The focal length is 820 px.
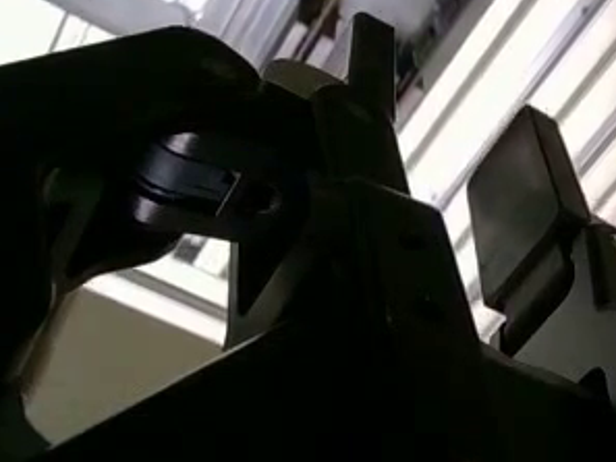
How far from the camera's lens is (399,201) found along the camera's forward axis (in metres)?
0.095

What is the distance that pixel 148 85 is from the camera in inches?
3.92

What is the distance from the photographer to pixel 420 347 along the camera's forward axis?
2.98 inches

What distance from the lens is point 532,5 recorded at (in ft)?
0.933

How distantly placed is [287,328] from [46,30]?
9.98 inches

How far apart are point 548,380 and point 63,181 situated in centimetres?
5.8

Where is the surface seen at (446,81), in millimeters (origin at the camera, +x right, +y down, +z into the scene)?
(53, -57, 304)

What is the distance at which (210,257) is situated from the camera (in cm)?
36.5

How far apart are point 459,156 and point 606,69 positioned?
67 mm

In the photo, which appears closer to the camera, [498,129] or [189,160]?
[189,160]

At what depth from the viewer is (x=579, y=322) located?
10.6 cm

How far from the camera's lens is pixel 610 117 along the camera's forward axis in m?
0.308

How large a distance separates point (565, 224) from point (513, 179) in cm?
2.3

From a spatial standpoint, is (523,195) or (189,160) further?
(523,195)

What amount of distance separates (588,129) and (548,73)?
1.19 inches

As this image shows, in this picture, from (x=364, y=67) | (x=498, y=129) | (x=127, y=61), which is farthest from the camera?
(x=498, y=129)

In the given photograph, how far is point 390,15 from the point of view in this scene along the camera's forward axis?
0.284 m

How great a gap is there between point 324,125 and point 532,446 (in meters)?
0.048

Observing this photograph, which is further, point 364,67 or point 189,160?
point 364,67

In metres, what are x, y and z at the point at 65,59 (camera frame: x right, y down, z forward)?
(-0.028, -0.020, 0.097)

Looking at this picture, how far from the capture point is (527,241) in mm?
127

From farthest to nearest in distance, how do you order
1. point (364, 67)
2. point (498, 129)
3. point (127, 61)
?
point (498, 129) > point (364, 67) > point (127, 61)

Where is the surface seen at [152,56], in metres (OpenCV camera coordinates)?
(-0.019, -0.022, 0.103)
